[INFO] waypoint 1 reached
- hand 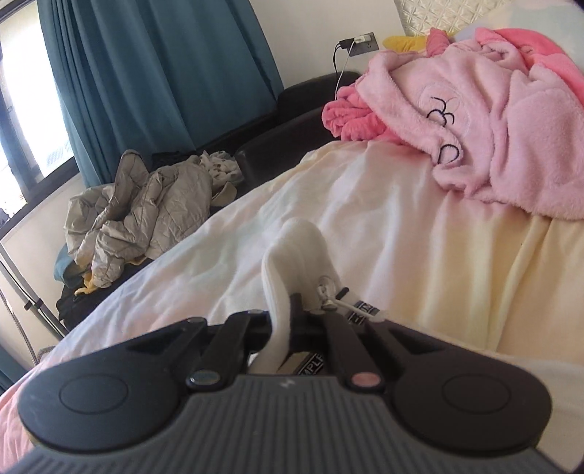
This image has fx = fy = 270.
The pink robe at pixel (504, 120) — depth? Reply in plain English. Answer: About 205 millimetres.
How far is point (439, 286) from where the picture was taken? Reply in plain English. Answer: 171 millimetres.
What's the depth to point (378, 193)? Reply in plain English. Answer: 291 millimetres from the camera.
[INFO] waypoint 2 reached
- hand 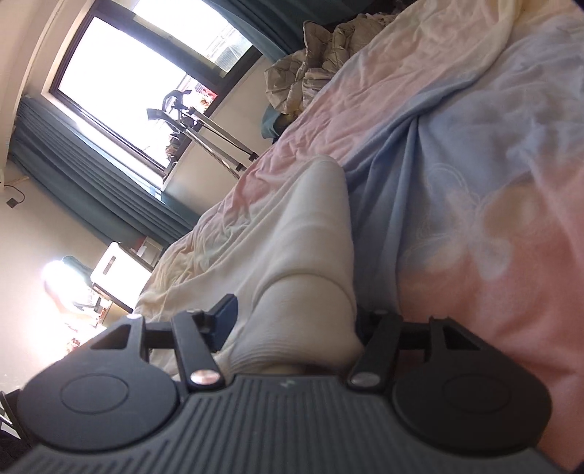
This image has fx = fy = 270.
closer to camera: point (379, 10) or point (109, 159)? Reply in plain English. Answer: Point (379, 10) is closest.
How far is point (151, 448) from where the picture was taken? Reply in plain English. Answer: Somewhere near 33 millimetres.
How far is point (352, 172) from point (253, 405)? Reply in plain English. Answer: They're about 236 millimetres apart.
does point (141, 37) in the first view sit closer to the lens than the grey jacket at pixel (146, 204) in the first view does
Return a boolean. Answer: false
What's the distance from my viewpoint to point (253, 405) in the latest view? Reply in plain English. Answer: I'd estimate 48 millimetres.
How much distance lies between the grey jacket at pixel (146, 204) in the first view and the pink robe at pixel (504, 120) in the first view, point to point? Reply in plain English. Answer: Somewhere around 918 millimetres.
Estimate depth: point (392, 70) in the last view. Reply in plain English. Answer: Maybe 352 millimetres.
